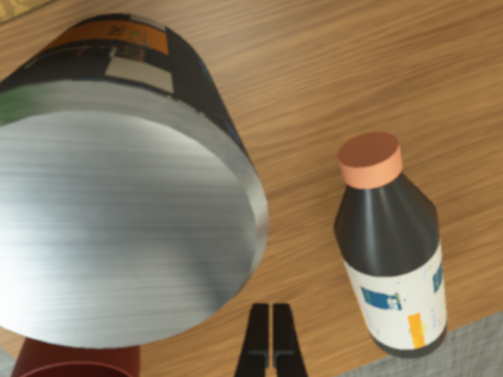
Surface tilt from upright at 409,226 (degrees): 61°
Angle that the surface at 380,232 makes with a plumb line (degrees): 53°
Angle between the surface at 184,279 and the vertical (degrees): 90°
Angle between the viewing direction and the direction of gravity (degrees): 32°
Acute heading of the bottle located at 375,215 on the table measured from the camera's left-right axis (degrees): 67°
